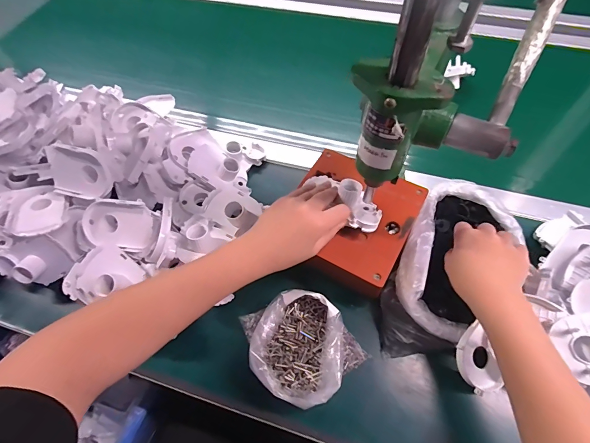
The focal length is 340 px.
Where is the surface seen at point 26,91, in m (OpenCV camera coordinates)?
(-0.418, -0.203, 0.526)

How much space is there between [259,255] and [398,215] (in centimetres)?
18.6

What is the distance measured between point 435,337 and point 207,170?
36.5 cm

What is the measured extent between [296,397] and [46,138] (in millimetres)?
473

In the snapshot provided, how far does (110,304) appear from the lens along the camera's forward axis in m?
0.300

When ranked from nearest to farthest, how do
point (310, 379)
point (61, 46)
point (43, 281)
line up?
point (310, 379) → point (43, 281) → point (61, 46)

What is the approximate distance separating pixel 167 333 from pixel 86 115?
0.337 meters

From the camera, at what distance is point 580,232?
397 millimetres

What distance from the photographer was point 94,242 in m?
0.436

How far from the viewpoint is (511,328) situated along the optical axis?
314 millimetres

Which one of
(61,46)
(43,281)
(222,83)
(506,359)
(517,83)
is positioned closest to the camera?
(517,83)

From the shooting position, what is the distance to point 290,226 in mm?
342

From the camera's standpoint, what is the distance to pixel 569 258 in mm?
395

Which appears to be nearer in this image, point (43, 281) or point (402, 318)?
point (402, 318)

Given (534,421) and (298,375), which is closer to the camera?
(534,421)

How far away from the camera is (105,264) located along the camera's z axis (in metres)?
0.409

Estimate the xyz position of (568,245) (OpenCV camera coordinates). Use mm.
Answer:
(322, 28, 398)

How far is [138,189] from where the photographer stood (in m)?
0.480

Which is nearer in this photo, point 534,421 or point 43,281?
point 534,421

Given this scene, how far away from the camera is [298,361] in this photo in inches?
14.27

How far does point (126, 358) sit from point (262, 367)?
5.05 inches

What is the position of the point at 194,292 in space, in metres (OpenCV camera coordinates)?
(-0.098, 0.069, 0.327)

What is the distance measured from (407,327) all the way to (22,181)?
21.63 inches
